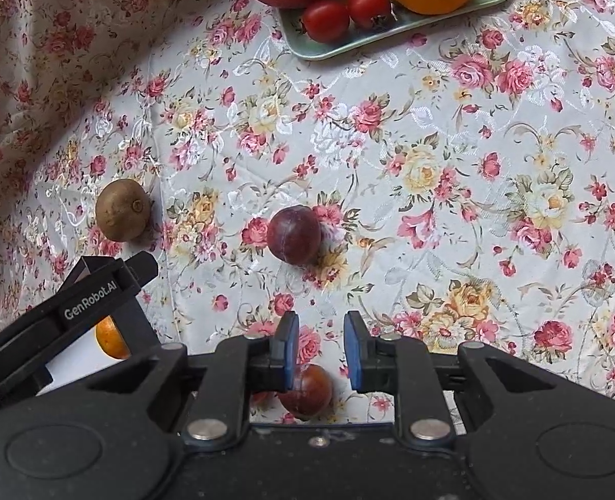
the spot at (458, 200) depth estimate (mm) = 221
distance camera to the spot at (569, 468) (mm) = 40
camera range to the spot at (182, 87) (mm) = 300
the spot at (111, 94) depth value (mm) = 337
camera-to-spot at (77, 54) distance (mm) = 297
